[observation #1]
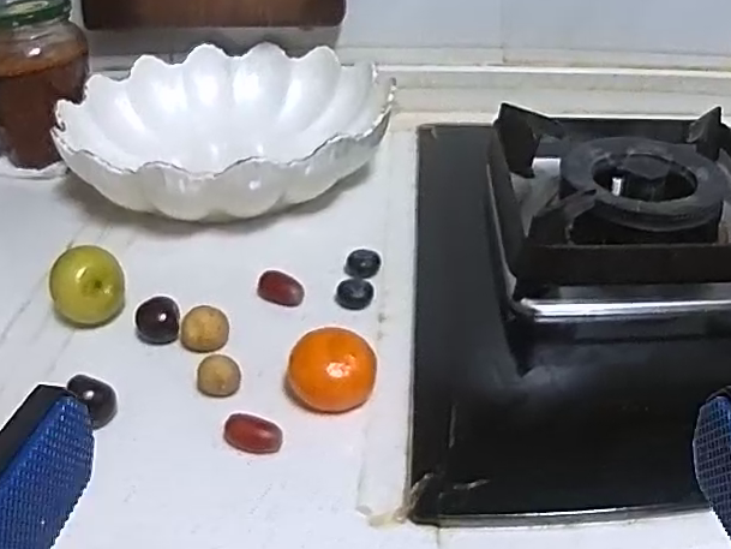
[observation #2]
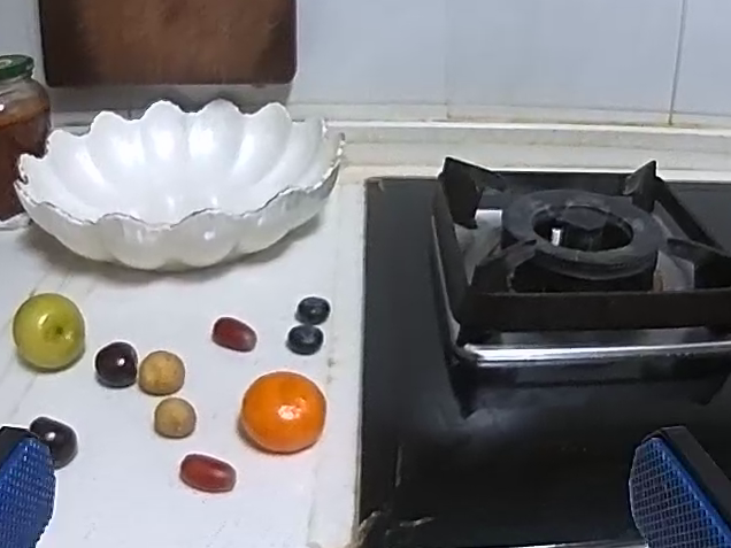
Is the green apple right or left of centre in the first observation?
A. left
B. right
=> A
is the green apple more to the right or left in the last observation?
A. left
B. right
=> A
